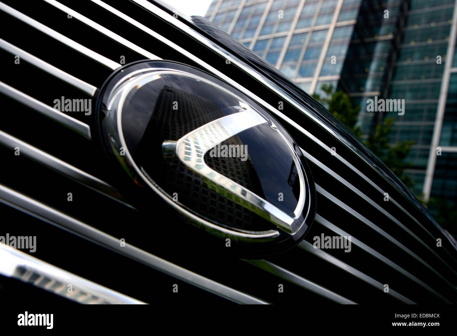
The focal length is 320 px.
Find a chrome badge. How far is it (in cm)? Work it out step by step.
Position in the image: (205, 156)
Opposite edges: (105, 83), (308, 227)
Size in pixels = √((308 − 105)² + (227 − 83)²) = 249 px
Actual size ≈ 14.5 cm
Distance = focal length × actual size ÷ size in pixels = 320 × 14.5 ÷ 249 = 18.6 cm
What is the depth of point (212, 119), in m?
0.201
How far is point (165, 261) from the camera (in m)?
0.164
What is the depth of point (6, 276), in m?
0.136
